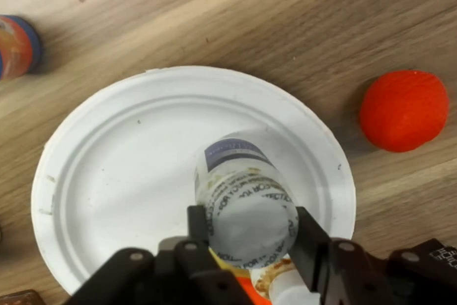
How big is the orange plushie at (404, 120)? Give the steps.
Actual span ≈ 4.4 cm
Endpoints: (404, 70), (404, 152)
Span in pixels = 152 − 70 = 82 px
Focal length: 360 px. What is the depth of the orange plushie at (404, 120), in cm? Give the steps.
Distance = focal length × actual span ÷ span in pixels = 360 × 4.4 ÷ 82 = 19.3 cm
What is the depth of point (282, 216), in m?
0.15
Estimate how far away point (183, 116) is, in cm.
23.0
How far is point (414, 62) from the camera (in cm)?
21.4
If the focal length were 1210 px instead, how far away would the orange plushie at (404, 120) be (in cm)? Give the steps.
Distance = focal length × actual span ÷ span in pixels = 1210 × 4.4 ÷ 82 = 64.9 cm
